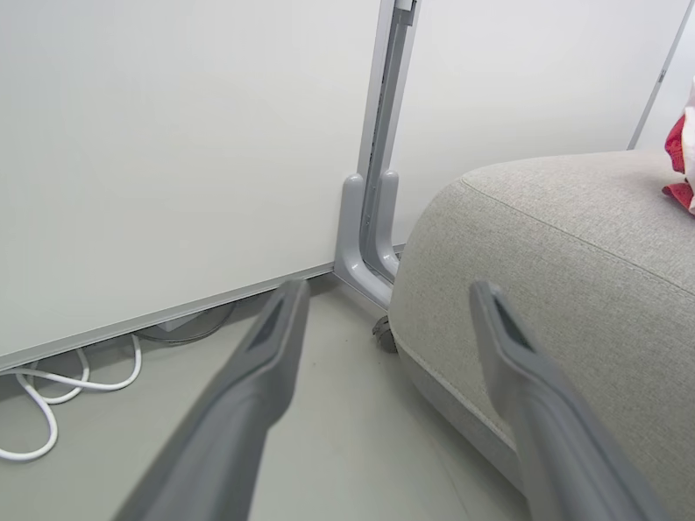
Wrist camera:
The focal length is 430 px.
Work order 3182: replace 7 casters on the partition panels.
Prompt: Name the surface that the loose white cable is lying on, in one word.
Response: Floor

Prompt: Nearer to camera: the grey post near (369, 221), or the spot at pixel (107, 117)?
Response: spot at pixel (107, 117)

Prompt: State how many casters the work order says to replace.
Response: 7 casters

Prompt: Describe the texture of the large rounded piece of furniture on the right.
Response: It has a fine, woven fabric texture with a thin seam running along it.

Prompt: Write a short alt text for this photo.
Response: Two grey gripper fingers reach toward a pale upholstered seat beside white panels, with a white cable on the floor.

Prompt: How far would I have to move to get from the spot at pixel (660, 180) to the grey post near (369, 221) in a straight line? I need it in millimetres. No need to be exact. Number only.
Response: 459

